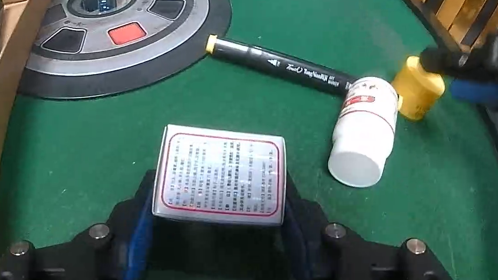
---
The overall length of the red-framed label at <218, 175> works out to 45 millimetres.
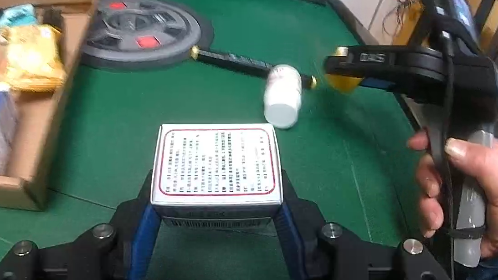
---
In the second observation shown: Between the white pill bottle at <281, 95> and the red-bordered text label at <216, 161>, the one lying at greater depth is the white pill bottle.
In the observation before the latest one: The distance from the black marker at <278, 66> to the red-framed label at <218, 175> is 103 millimetres.
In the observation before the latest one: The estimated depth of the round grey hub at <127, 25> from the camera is 202 millimetres.
